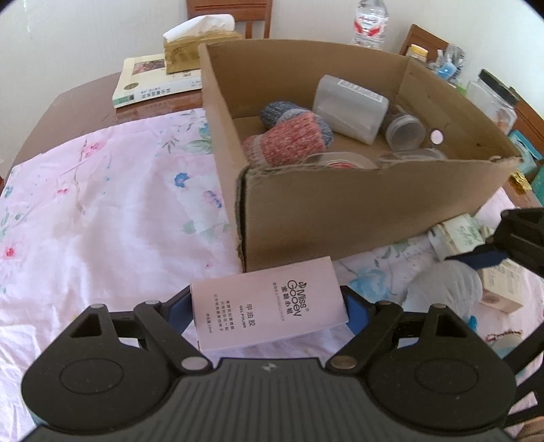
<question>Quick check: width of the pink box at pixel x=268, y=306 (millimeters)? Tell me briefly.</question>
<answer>Just about 37 mm.</answer>
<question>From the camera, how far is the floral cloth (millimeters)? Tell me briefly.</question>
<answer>Roughly 218 mm.</answer>
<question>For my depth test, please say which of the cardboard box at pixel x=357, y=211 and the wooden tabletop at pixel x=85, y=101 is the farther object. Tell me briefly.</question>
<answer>Probably the wooden tabletop.</answer>
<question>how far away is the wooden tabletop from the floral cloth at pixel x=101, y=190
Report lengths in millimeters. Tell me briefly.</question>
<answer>Roughly 300 mm.</answer>
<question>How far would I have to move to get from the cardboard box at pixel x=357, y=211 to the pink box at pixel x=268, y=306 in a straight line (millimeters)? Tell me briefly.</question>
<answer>Straight line: 69 mm.</answer>
